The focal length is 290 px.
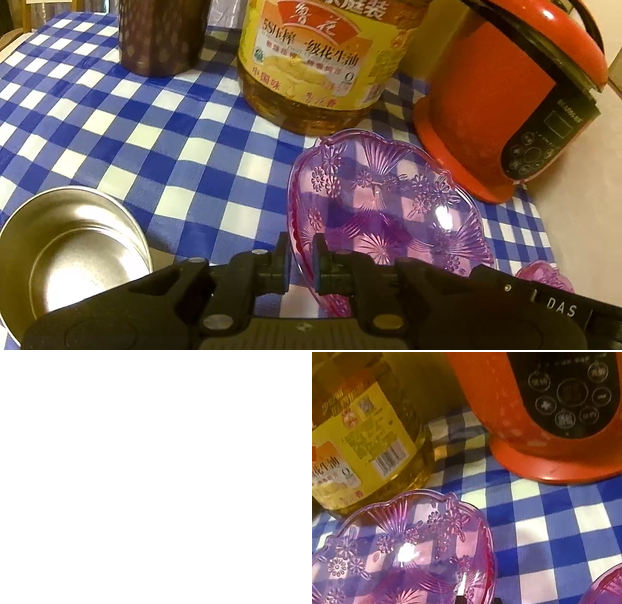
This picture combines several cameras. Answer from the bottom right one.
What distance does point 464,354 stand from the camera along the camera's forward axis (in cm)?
22.6

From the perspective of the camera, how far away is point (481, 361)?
21.7 centimetres

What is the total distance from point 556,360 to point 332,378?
7.73 inches

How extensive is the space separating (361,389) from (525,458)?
17.9cm

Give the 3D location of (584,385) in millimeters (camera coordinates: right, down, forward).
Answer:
(83, -70, 192)

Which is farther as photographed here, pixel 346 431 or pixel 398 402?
pixel 398 402

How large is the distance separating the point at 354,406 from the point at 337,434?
32 millimetres

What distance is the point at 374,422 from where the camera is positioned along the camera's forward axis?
283mm

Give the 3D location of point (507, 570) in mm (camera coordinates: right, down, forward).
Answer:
(33, 74, 225)

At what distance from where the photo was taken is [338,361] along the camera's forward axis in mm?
245

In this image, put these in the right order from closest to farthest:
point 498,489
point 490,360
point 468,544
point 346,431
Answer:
point 468,544, point 490,360, point 346,431, point 498,489

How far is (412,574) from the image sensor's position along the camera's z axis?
0.207 metres

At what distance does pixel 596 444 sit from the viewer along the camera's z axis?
234 millimetres

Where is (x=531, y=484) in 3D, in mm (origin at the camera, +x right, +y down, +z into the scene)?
(65, 5, 290)

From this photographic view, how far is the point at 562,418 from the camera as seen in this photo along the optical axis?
215mm

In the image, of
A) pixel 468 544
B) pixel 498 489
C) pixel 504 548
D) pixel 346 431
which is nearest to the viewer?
pixel 468 544

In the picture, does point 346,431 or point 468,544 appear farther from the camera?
point 346,431

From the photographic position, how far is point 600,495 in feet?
0.806

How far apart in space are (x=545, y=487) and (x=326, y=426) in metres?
0.222

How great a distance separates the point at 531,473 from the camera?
287 mm

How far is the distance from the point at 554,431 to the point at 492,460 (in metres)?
0.127

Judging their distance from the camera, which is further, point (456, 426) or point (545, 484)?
point (456, 426)

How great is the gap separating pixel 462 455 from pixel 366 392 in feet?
0.505
